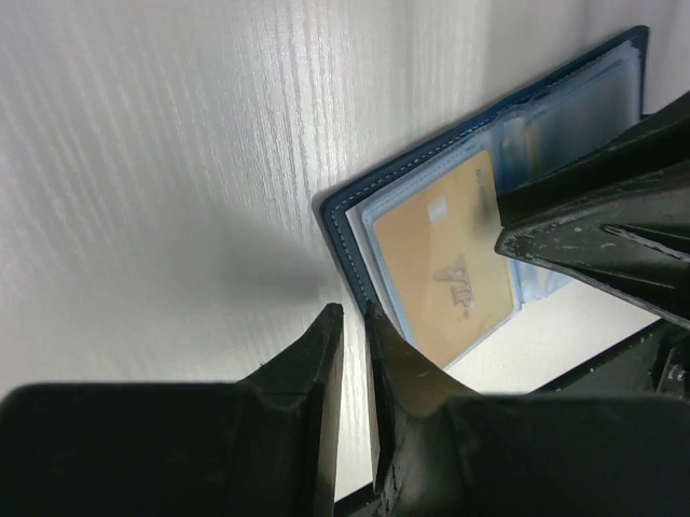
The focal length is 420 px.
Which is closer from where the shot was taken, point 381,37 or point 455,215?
point 381,37

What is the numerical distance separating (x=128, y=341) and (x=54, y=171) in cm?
5.3

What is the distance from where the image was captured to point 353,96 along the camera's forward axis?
0.13 meters

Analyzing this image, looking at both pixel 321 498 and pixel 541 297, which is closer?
pixel 321 498

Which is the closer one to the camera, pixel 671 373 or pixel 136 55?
pixel 136 55

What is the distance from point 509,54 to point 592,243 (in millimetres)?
73

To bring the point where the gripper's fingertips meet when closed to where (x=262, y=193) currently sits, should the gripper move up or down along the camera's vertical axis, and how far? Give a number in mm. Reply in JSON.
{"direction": "up", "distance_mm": 39}

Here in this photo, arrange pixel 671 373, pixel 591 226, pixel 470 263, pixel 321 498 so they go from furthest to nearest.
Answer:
pixel 671 373
pixel 470 263
pixel 591 226
pixel 321 498

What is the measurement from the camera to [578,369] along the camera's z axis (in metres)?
0.28

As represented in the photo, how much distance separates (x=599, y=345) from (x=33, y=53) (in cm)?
31.9

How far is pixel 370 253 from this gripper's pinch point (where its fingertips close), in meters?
0.02

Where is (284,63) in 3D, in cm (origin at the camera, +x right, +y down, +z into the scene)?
(-1.8, -5.4, 11.5)

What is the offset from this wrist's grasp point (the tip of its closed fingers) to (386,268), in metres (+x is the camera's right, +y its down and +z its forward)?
(0.012, -0.016, 0.004)

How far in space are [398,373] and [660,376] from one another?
0.35m

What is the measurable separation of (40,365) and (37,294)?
0.073 feet

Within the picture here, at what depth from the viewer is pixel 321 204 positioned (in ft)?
0.45

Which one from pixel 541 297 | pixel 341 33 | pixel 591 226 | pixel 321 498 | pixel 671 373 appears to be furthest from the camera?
pixel 671 373

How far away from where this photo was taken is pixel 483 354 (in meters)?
0.22

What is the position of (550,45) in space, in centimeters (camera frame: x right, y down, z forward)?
(7.5, -8.0, 15.5)

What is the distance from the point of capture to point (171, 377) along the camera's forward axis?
13.8 cm

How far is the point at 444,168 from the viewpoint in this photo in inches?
5.95

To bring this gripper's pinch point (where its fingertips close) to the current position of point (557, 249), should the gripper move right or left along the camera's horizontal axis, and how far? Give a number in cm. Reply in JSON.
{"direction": "right", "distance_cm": 7.3}

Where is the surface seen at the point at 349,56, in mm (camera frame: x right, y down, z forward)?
(0, -59, 122)

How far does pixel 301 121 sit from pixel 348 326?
0.08 m

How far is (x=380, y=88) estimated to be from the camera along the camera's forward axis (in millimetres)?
131

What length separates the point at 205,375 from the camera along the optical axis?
5.65 inches

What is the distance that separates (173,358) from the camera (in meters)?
0.14
